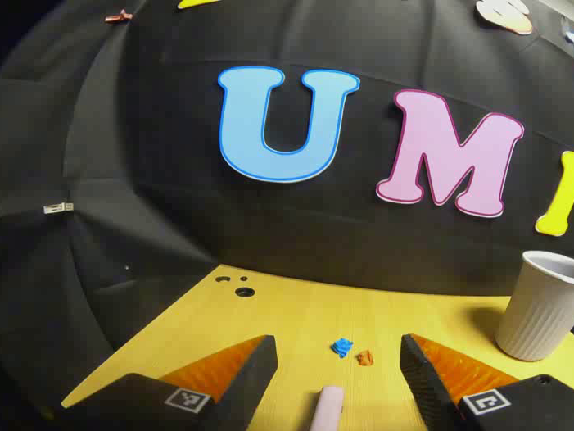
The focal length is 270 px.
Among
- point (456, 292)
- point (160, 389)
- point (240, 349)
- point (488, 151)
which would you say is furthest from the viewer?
point (456, 292)

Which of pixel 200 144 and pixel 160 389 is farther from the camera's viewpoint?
pixel 200 144

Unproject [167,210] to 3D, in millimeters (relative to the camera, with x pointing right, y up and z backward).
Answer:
(-351, 16, -709)

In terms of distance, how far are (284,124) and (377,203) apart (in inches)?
11.50

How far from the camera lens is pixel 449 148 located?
471mm

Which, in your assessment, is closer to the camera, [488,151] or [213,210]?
[488,151]

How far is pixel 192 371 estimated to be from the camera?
0.102 m

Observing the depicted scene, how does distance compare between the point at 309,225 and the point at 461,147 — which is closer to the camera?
the point at 461,147

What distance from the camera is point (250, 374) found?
0.350 feet

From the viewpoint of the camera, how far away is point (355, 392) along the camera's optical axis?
335 mm

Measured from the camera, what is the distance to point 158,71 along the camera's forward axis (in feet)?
1.747

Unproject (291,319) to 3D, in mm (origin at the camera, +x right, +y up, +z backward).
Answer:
(1, -270, -558)

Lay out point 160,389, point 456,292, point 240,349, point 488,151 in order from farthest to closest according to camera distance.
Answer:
point 456,292 > point 488,151 > point 240,349 > point 160,389

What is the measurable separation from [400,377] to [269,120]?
644mm

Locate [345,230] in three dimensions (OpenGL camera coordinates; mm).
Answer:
(143, -42, -625)

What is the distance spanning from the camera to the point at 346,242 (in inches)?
25.14

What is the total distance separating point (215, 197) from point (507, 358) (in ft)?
2.753

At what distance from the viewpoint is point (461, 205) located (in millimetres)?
517

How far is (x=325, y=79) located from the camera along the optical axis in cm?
47.1

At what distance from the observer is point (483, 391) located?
6.0cm

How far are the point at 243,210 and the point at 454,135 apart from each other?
54.0cm

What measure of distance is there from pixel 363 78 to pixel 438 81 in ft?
0.532

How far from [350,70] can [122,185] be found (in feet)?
2.257
